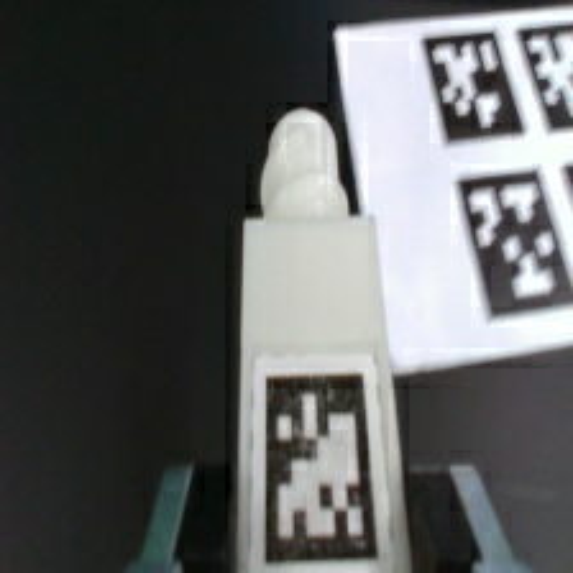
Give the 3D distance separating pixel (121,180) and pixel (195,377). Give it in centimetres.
7.7 centimetres
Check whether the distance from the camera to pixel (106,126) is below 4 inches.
no
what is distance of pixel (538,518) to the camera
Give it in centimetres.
17.0 centimetres
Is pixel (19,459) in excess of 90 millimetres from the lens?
yes
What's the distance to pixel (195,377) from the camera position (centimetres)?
18.3 centimetres
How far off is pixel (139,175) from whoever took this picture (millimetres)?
214 millimetres
